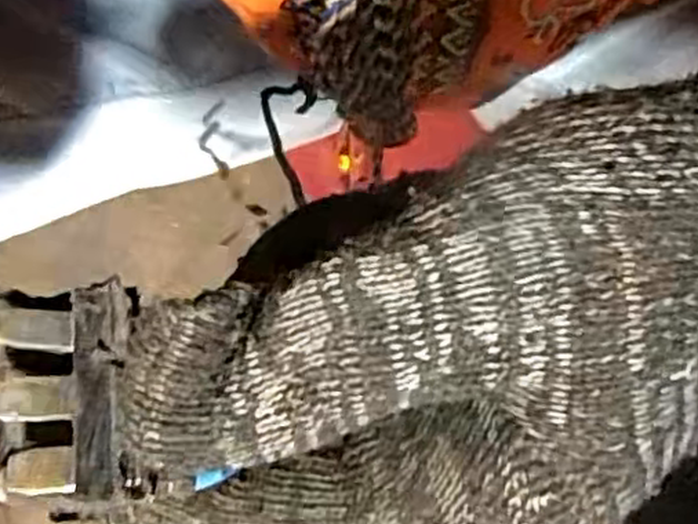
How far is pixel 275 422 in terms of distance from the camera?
11.7 centimetres

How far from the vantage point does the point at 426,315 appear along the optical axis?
0.367 ft

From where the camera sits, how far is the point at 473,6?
27.4 centimetres

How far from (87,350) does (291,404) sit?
0.033m

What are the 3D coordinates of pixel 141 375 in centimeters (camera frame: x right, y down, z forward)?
(-2.9, 1.6, 11.4)

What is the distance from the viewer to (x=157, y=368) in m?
0.114

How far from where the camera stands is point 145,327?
4.57 inches

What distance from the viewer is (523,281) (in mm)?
110

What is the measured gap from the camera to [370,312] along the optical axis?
0.114m

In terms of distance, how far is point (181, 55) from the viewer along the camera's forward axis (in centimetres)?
39.3

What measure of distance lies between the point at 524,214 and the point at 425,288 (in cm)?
1.7

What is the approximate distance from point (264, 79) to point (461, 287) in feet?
1.068

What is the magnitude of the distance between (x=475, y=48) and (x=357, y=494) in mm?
216

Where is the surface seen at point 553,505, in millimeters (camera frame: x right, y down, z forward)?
(29, 35, 114)

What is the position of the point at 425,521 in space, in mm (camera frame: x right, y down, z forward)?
(11, 38, 115)

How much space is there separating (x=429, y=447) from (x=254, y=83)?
1.069 feet

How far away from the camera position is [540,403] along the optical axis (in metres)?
0.115
